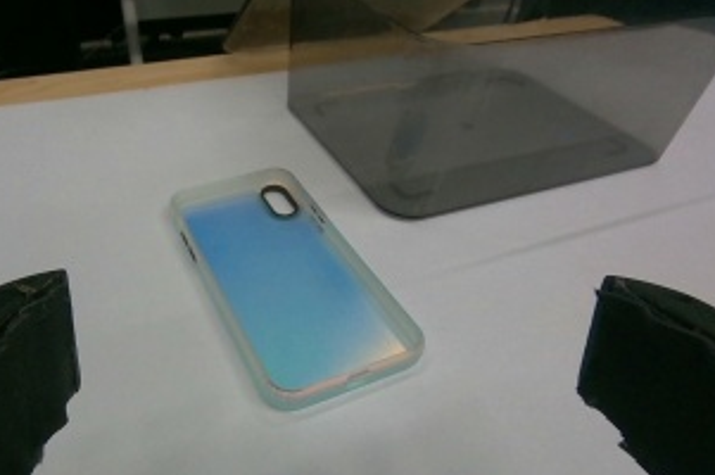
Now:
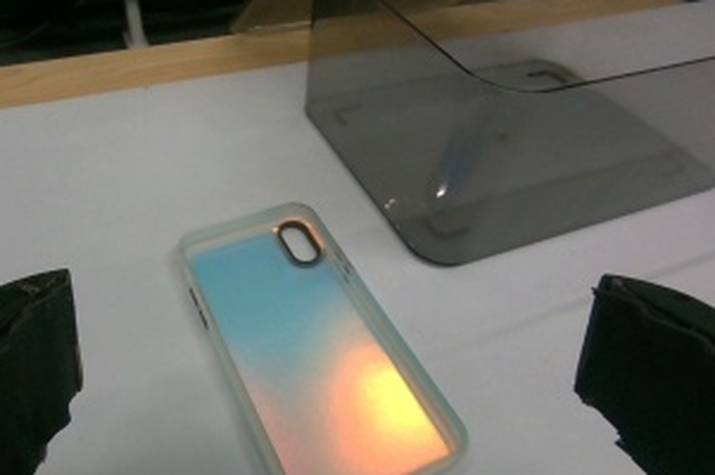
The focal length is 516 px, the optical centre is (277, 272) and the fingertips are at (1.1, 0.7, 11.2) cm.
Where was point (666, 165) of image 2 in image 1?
[611, 146]
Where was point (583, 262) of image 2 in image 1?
[536, 217]
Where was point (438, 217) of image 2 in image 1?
[404, 182]
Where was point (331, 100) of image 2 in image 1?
[311, 97]
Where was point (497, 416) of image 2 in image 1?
[453, 328]
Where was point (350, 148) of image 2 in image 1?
[327, 132]
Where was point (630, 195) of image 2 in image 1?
[576, 162]
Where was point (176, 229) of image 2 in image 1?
[170, 190]
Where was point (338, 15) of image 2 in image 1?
[317, 38]
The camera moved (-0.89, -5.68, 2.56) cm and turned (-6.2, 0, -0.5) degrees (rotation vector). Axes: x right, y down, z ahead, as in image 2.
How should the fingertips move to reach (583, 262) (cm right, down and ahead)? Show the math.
In image 1: (536, 217)
Lens distortion: small
With the camera's turn undone = (536, 217) rotated by (6.2, 0, 0.5) degrees = (541, 162)
Disparity in y = 162 − 262 = -100 px
Pixels from centre = 162 − 272 = -110 px
Depth = (focal length × move down − pixels from centre × move ahead) ÷ disparity = (516 × (-5.68) − (-110) × 2.56) ÷ (-100) = (-2930.88 − (-281.6)) ÷ (-100) = -2649.28 ÷ (-100) = 26.5 cm
Right of the camera = (x − centre x) × depth ÷ focal length = (583 − 277) × 26.5 ÷ 516 = 15.7 cm
Down from the camera = (y − centre y) × depth ÷ focal length = (262 − 272) × 26.5 ÷ 516 = -0.5 cm
Offset = (right, down, depth) − fingertips = (15.7, -0.5, 26.5) − (1.1, 0.7, 11.2) = (14.6, -1.2, 15.3) cm
Between the fingers? no
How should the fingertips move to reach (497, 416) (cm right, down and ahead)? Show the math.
In image 1: (453, 328)
Lens distortion: small
With the camera's turn undone = (453, 328) rotated by (6.2, 0, 0.5) degrees = (452, 273)
Disparity in y = 273 − 416 = -143 px
Pixels from centre = 273 − 272 = 1 px
Depth = (focal length × move down − pixels from centre × move ahead) ÷ disparity = (516 × (-5.68) − 1 × 2.56) ÷ (-143) = (-2930.88 − 2.56) ÷ (-143) = -2933.44 ÷ (-143) = 20.5 cm
Right of the camera = (x − centre x) × depth ÷ focal length = (497 − 277) × 20.5 ÷ 516 = 8.7 cm
Down from the camera = (y − centre y) × depth ÷ focal length = (416 − 272) × 20.5 ÷ 516 = 5.7 cm
Offset = (right, down, depth) − fingertips = (8.7, 5.7, 20.5) − (1.1, 0.7, 11.2) = (7.6, 5.0, 9.3) cm
Between the fingers? no
